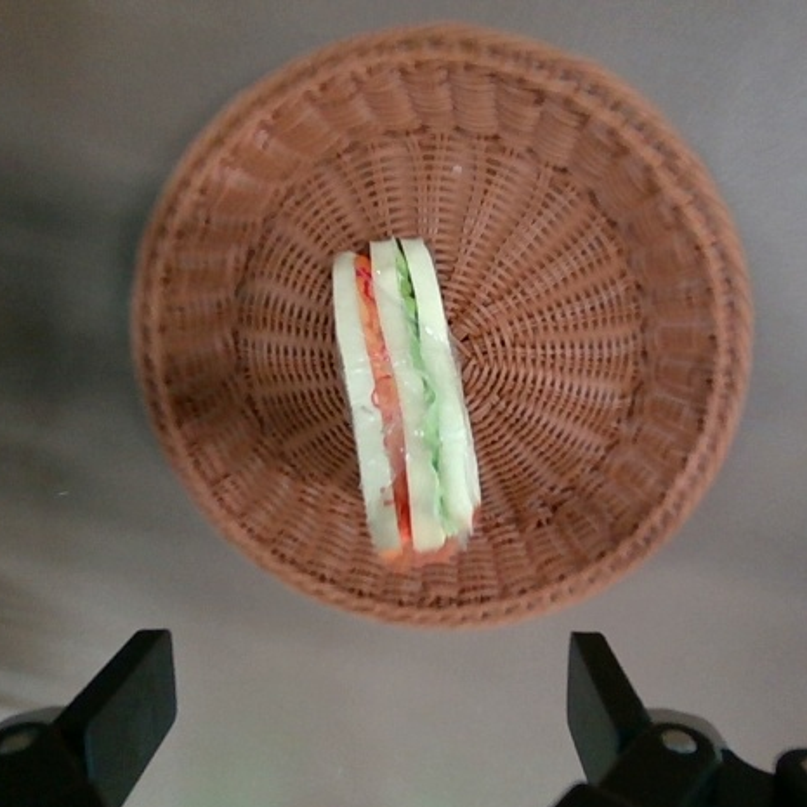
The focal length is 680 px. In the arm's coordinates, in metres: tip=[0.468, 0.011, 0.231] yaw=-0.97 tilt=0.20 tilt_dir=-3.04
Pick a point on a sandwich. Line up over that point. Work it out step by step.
Sandwich: pixel (405, 406)
Where the gripper would land: (423, 453)
Gap right in the picture ≈ -0.009 m
Gap up in the picture ≈ 0.016 m
Picture right, in the arm's axes = (cos(yaw), sin(yaw)) = (cos(-0.97), sin(-0.97)) = (0.565, -0.825)
Picture up, in the arm's axes = (-sin(yaw), cos(yaw)) = (0.825, 0.565)
Move = gap right × picture right + gap up × picture up = -0.009 × (0.565, -0.825) + 0.016 × (0.825, 0.565) = (0.008, 0.016) m
Target = tip + move = (0.468, 0.011) + (0.008, 0.016) = (0.476, 0.027) m
Length of the move = √(0.008² + 0.016²) = 0.018 m
Lined up to begin with (within 0.02 m)? 0.018 < 0.02, so yes
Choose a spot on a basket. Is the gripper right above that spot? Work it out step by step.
Basket: pixel (629, 226)
Where the gripper would land: (423, 453)
Gap right in the picture ≈ 0.091 m
Gap up in the picture ≈ 0.085 m
Picture right, in the arm's axes = (cos(yaw), sin(yaw)) = (cos(-0.97), sin(-0.97)) = (0.565, -0.825)
Picture up, in the arm's axes = (-sin(yaw), cos(yaw)) = (0.825, 0.565)
Move = gap right × picture right + gap up × picture up = 0.091 × (0.565, -0.825) + 0.085 × (0.825, 0.565) = (0.122, -0.027) m
Target = tip + move = (0.468, 0.011) + (0.122, -0.027) = (0.590, -0.016) m
Length of the move = √(0.122² + (-0.027)²) = 0.125 m
Lined up (within 0.02 m)? 0.125 ≥ 0.02, so no
